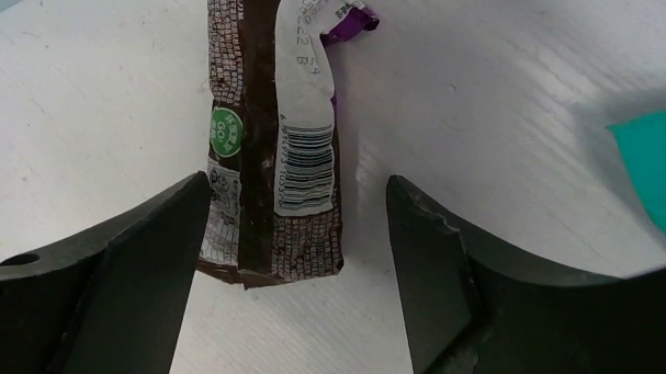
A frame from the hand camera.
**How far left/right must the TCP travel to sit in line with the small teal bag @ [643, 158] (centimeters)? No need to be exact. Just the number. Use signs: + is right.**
+9

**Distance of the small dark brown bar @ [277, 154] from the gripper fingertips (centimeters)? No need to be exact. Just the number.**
2

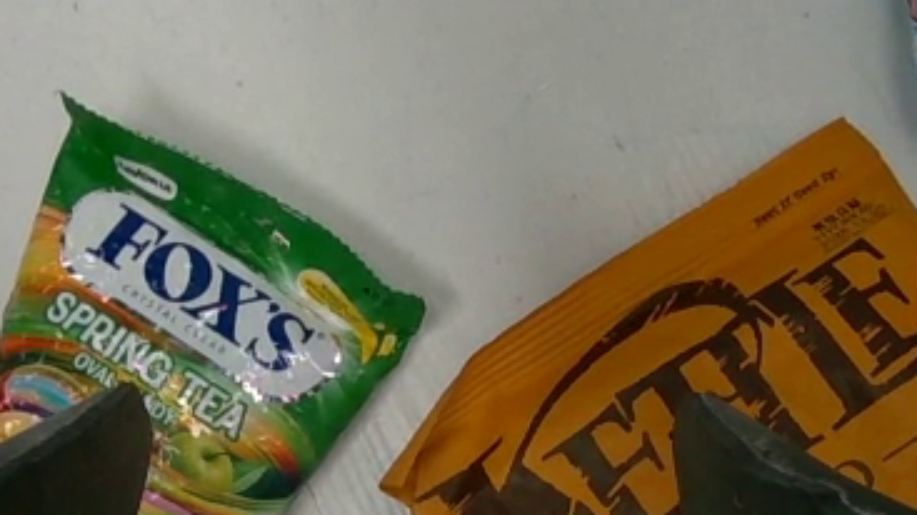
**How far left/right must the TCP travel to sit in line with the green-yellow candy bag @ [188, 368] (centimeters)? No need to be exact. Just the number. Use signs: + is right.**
-7

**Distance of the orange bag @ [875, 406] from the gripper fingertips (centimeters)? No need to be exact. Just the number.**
15

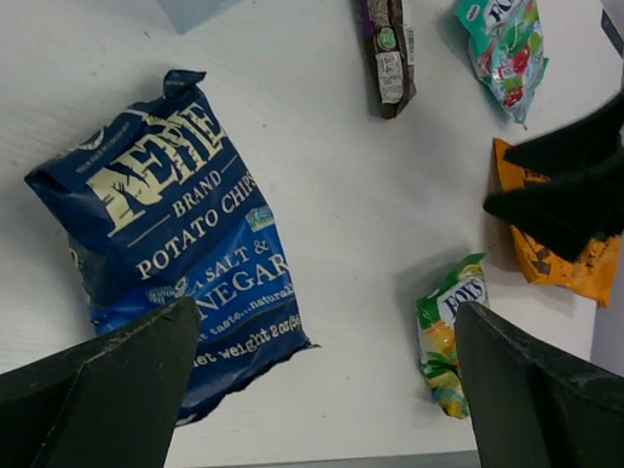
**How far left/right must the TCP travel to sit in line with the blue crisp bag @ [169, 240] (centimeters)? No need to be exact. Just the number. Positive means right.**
-8

